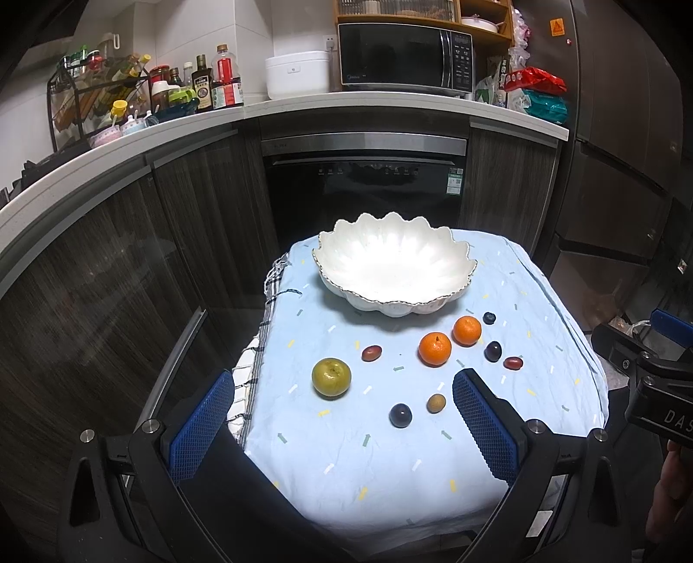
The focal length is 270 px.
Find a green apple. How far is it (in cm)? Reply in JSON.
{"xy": [330, 374], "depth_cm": 29.8}
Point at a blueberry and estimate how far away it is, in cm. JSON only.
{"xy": [400, 413], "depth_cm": 27.5}
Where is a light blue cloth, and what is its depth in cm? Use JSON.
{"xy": [379, 485], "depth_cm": 22.6}
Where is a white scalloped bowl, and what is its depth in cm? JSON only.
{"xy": [395, 266], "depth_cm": 50.8}
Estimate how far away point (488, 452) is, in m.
0.070
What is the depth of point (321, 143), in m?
0.642
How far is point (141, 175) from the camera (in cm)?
30.6
